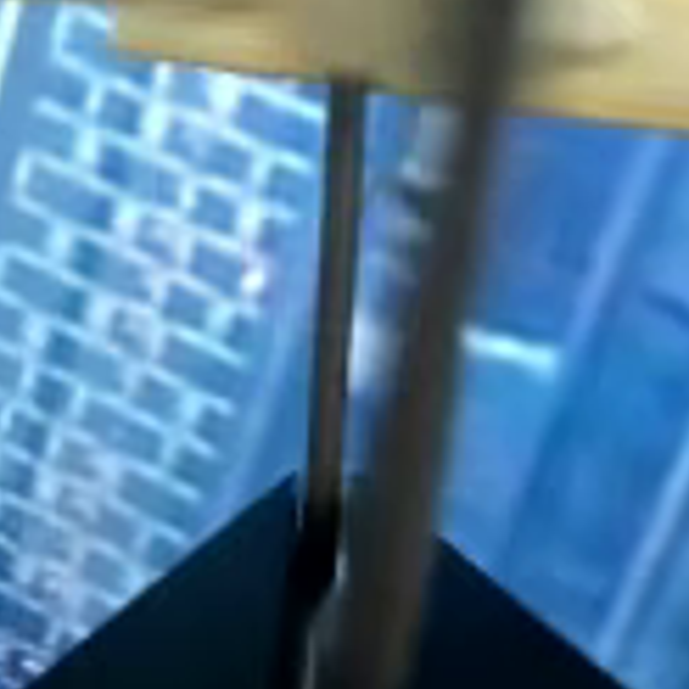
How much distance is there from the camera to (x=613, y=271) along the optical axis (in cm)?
15.4

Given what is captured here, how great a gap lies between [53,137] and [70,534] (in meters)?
0.055

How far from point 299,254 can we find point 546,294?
1.20 inches

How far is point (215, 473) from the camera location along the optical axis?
17.6 cm

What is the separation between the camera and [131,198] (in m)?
0.171

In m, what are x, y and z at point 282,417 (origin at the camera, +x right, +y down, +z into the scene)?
(-0.008, 0.009, 0.171)

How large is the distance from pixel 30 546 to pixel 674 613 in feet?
0.287

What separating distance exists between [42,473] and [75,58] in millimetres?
57

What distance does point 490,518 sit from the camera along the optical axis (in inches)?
6.52

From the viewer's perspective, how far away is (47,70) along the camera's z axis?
0.171 metres

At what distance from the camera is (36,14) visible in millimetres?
169

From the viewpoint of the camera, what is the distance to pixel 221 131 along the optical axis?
0.541 ft

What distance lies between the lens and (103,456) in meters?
0.181

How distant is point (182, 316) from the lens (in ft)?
0.566

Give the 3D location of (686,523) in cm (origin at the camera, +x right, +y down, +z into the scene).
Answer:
(4.0, 2.1, 15.8)

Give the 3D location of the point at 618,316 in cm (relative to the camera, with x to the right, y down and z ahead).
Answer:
(3.1, -0.3, 15.5)

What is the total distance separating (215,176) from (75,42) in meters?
0.025
